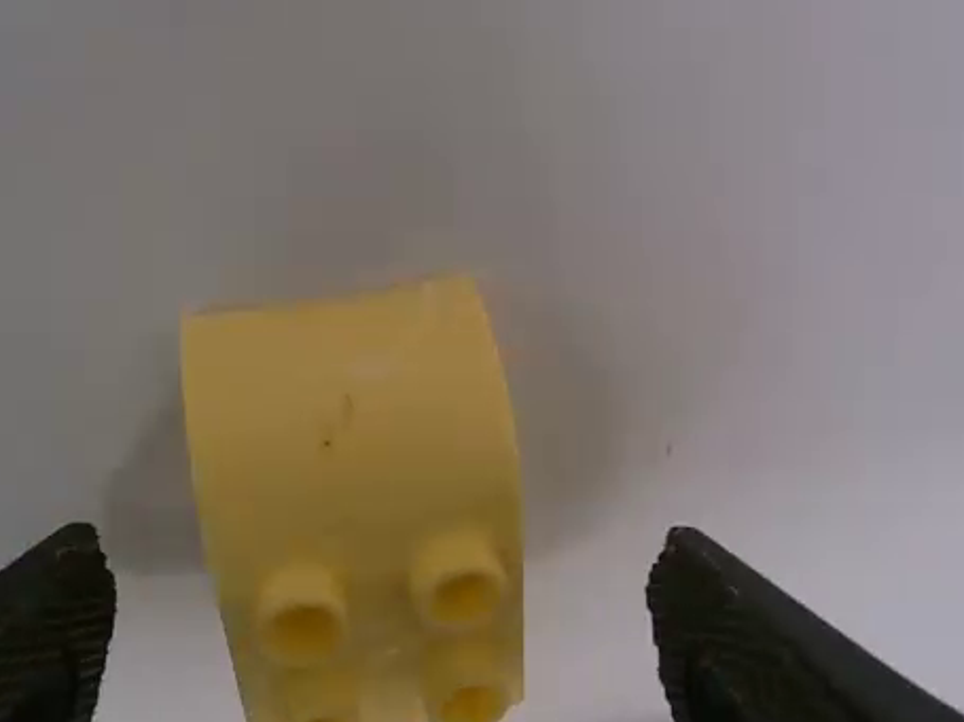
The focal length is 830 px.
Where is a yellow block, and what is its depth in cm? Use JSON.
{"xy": [352, 435], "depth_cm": 7.8}
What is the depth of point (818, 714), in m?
0.061
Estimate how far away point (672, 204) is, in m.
0.094
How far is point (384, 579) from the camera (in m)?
0.079
